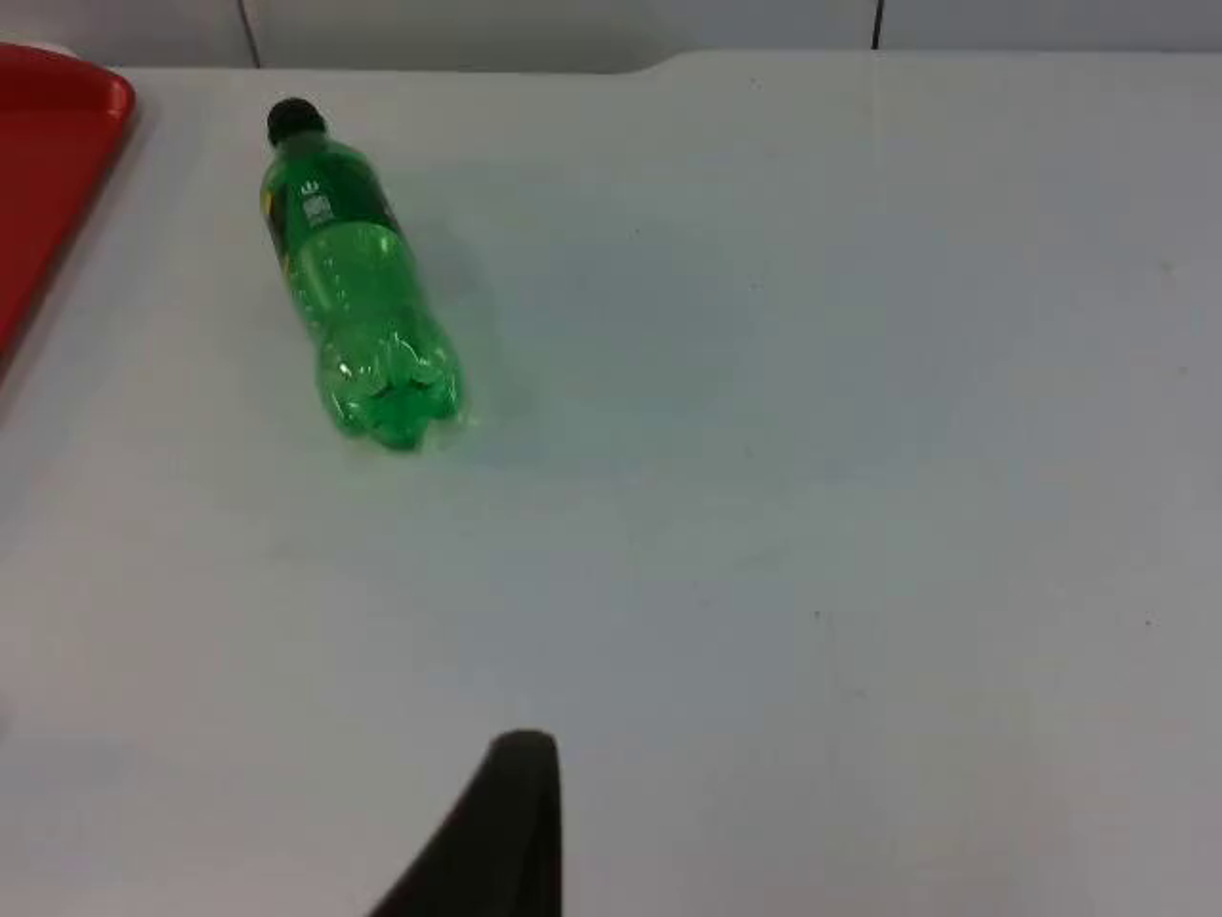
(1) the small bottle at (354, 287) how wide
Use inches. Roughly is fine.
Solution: 2 inches
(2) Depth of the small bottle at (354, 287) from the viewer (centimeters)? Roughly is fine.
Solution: 52 centimeters
